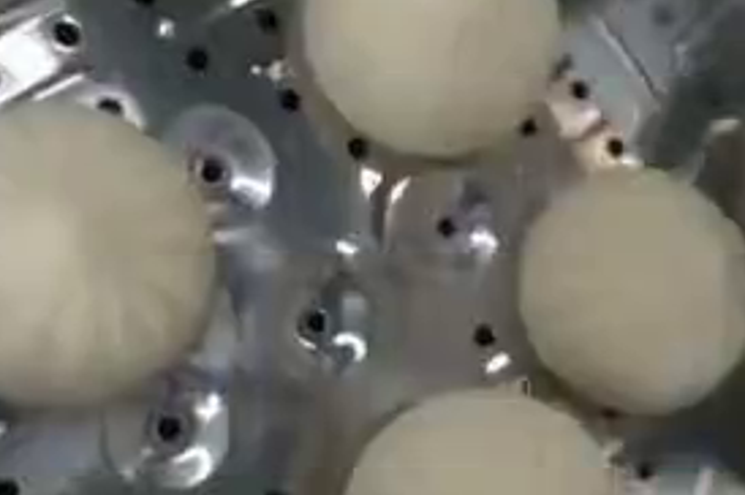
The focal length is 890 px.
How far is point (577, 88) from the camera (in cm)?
28.6
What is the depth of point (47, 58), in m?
0.238
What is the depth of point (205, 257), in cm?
21.7
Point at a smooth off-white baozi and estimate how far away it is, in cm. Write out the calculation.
Position in the image: (50, 224)
Edge pixels: (51, 104), (51, 406)
Size in the image = 406 - 104 = 302 px
Actual size ≈ 6.9 cm
Distance from the camera = focal length · actual size / size in the image = 890 · 6.9 / 302 = 20.3 cm
